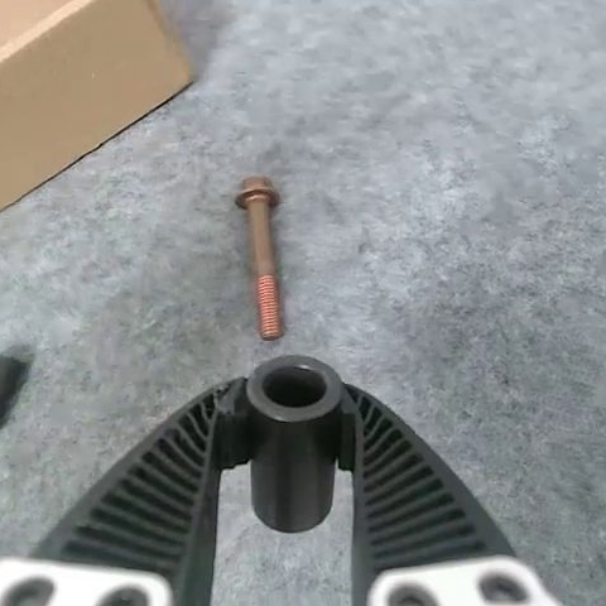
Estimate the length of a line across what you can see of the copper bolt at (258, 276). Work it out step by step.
Physical span ≈ 7.1 cm
Edges: (256, 177), (260, 336)
Apparent span = sqrt((260 - 256)^2 + (336 - 177)^2) = 159 px
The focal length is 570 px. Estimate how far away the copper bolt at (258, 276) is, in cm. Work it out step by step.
Distance = focal length * physical span / apparent span = 570 * 7.1 / 159 = 25.5 cm
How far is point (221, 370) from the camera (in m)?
0.240
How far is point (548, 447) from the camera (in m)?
0.202
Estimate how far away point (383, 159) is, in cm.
26.0
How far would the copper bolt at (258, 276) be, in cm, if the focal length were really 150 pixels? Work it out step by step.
Distance = focal length * physical span / apparent span = 150 * 7.1 / 159 = 6.7 cm
